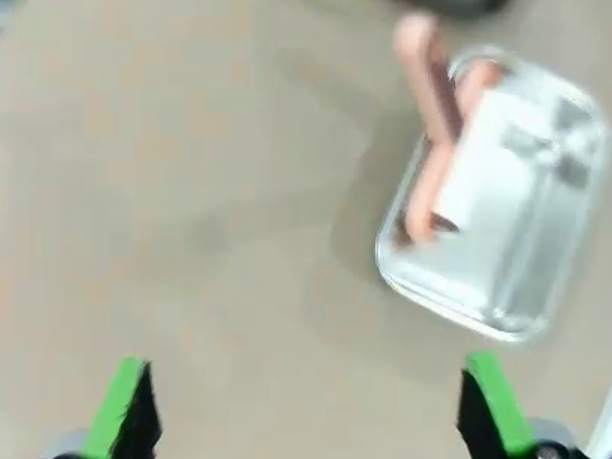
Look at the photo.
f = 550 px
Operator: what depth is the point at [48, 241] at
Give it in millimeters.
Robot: I'd estimate 375 millimeters.
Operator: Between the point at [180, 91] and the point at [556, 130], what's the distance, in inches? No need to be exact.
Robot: Close to 12 inches.
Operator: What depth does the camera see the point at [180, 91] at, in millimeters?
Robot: 397 millimeters from the camera.
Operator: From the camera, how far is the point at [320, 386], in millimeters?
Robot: The point at [320, 386] sits about 378 millimeters away.
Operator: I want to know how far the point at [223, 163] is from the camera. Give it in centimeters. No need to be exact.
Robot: Roughly 39 centimeters from the viewpoint.
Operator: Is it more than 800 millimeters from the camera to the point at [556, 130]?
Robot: nope
